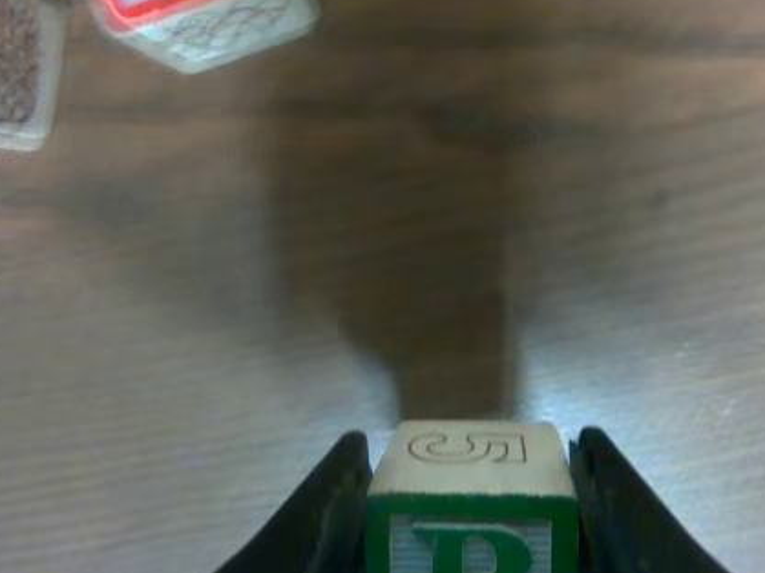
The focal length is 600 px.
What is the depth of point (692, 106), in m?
0.13
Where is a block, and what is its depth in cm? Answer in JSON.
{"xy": [473, 519], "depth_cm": 7.8}
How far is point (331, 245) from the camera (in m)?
0.13
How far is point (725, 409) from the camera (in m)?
0.14
